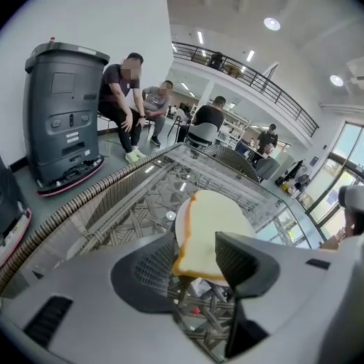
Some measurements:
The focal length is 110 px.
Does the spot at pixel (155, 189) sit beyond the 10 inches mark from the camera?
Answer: no
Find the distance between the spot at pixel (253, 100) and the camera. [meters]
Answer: The distance between the lens and the spot at pixel (253, 100) is 3.012 meters.
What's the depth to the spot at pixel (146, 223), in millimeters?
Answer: Along the camera's viewing axis, the spot at pixel (146, 223) is 160 millimeters out.
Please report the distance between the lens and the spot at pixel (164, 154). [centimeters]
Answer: The camera is separated from the spot at pixel (164, 154) by 31.9 centimeters.
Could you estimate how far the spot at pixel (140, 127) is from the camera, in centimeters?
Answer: The estimated depth of the spot at pixel (140, 127) from the camera is 129.8 centimeters.
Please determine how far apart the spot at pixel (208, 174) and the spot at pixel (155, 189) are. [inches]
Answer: Between the spot at pixel (208, 174) and the spot at pixel (155, 189), the distance is 7.7 inches.
